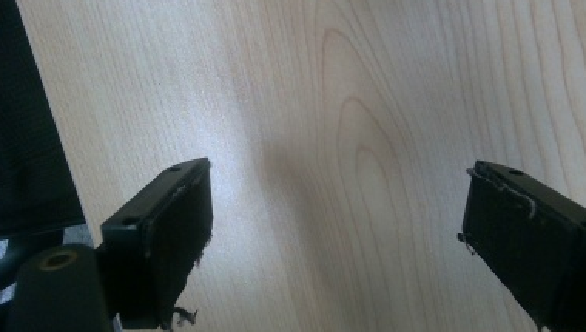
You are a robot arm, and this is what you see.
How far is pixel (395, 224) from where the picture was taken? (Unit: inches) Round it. approximately 6 in
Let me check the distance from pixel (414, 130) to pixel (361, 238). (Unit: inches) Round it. approximately 2 in
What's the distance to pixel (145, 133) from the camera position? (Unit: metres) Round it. approximately 0.15 m
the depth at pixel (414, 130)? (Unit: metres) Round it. approximately 0.14 m
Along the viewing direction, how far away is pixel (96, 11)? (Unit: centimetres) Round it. approximately 14 cm
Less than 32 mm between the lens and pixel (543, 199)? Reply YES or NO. NO
